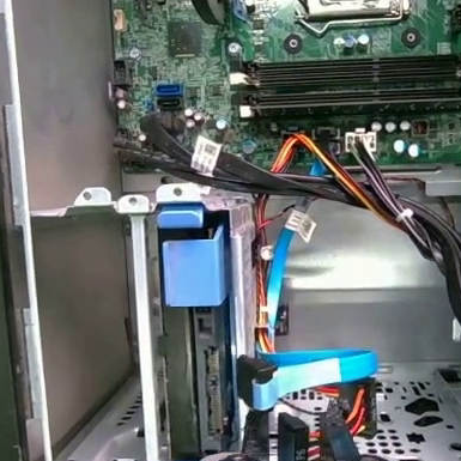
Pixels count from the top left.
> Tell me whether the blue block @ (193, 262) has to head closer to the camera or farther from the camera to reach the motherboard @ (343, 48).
farther
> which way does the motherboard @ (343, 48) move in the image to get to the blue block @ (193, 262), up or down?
down
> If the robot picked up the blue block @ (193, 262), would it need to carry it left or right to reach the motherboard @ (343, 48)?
right
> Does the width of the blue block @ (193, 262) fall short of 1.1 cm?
no
